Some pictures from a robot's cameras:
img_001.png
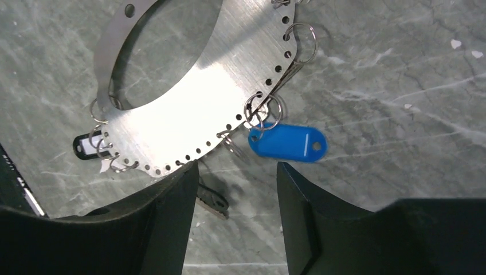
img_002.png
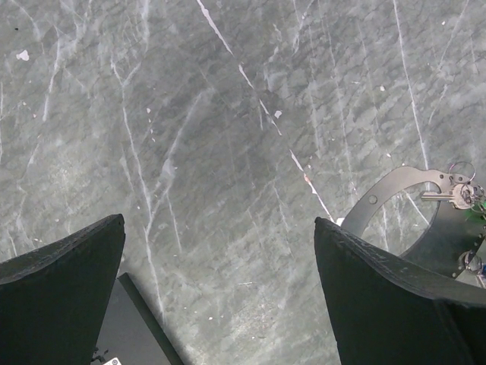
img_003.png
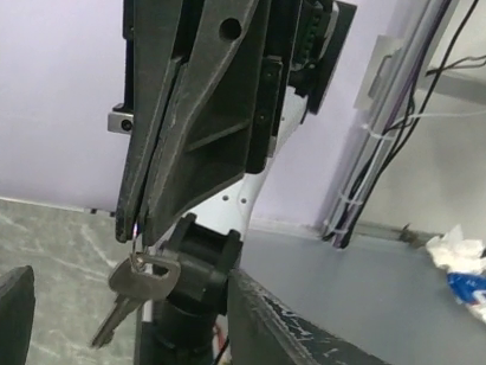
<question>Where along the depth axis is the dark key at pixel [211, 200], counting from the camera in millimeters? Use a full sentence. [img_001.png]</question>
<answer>From where the picture was taken, the dark key at pixel [211, 200] is about 179 millimeters away.</answer>
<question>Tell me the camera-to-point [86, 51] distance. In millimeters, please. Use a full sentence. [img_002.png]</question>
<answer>Point [86, 51] is at a depth of 320 millimeters.</answer>
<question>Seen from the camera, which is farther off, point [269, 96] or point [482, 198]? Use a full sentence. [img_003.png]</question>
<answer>Comparing how far point [269, 96] and point [482, 198] are from the camera, the farther is point [482, 198].</answer>
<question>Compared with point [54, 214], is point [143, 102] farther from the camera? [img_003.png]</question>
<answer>No.</answer>
